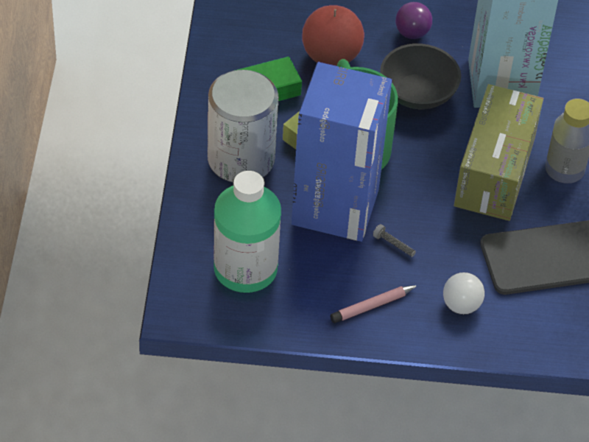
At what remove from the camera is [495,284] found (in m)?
2.034

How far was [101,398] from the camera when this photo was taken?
2.646 meters

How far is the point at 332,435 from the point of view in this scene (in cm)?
262.6

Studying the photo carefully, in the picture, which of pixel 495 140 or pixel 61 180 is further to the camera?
pixel 61 180

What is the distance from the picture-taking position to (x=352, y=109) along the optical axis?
76.56 inches

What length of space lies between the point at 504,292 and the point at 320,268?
196 millimetres

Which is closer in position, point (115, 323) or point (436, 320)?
point (436, 320)

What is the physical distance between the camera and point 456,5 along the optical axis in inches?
90.36

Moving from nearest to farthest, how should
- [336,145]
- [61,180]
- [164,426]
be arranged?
1. [336,145]
2. [164,426]
3. [61,180]

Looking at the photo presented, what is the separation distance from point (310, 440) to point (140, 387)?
0.811 ft

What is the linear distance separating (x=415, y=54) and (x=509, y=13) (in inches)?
6.71

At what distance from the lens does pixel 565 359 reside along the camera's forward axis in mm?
1988

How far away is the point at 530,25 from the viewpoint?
2.092 meters

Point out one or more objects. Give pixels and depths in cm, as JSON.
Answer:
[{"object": "bowl", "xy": [422, 75], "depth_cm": 221.8}, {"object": "bolt", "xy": [392, 240], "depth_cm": 206.0}]

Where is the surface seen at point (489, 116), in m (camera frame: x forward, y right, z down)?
(2.098, 0.212, -0.114)

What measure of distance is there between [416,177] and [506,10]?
0.684 feet

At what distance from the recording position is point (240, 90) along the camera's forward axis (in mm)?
2049

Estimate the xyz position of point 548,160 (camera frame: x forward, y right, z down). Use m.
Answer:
(2.130, 0.280, -0.067)
